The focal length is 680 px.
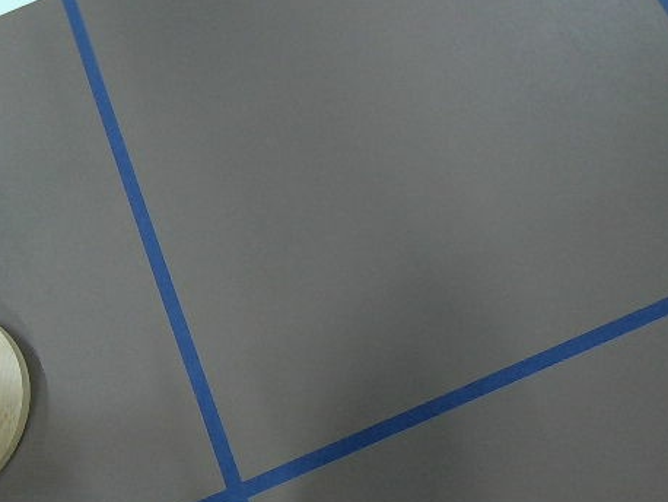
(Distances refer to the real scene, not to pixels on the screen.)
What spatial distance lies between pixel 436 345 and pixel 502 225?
0.09 m

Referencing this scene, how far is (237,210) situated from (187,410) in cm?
13.7

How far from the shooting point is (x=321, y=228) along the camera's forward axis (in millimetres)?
458

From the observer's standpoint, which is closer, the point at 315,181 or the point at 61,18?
the point at 315,181

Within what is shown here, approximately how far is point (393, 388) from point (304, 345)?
64mm

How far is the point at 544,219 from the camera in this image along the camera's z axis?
1.453 ft

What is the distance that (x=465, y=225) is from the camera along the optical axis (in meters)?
0.45

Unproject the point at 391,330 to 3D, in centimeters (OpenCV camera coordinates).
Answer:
(3.7, 5.1, 43.3)

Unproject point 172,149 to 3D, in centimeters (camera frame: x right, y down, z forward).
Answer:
(-11.4, -7.2, 48.8)

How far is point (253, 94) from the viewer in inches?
19.42

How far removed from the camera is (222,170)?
47.9cm

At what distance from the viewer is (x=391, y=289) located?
441 mm

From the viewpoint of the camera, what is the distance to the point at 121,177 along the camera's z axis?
1.595 feet

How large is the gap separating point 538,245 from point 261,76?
23.0cm

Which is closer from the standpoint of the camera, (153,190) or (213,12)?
(153,190)

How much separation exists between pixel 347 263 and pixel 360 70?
0.470 feet

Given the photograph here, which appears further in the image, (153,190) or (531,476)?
(153,190)

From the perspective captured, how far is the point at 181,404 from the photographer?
0.43 m

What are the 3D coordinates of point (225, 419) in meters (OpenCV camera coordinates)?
(-0.069, 0.107, 0.429)

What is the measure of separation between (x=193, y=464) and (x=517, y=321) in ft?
0.73

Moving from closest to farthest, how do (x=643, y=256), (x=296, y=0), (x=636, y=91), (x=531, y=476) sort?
(x=531, y=476) < (x=643, y=256) < (x=636, y=91) < (x=296, y=0)

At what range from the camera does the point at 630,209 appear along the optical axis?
438 mm

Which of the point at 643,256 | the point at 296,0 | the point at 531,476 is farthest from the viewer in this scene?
the point at 296,0
